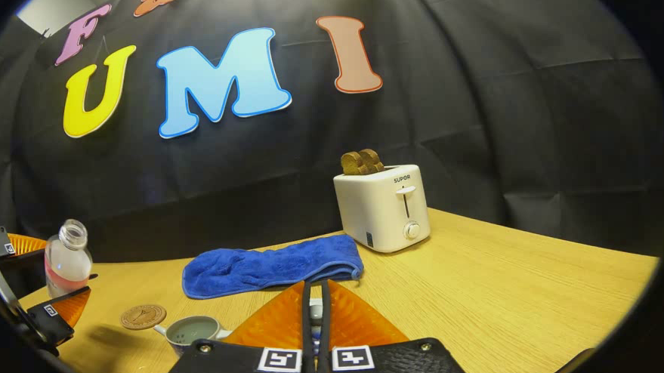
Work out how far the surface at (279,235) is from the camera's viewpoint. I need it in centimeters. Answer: The camera is 64.2cm from the surface at (279,235).
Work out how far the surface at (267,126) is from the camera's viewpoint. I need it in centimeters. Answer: The camera is 62.0cm from the surface at (267,126).
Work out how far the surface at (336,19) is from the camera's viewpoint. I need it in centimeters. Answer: The camera is 66.5cm from the surface at (336,19).
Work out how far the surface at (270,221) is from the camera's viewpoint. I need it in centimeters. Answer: The camera is 63.4cm from the surface at (270,221).
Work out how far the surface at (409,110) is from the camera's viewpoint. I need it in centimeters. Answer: The camera is 72.7cm from the surface at (409,110).
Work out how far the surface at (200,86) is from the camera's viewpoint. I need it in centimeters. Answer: The camera is 56.6cm from the surface at (200,86).
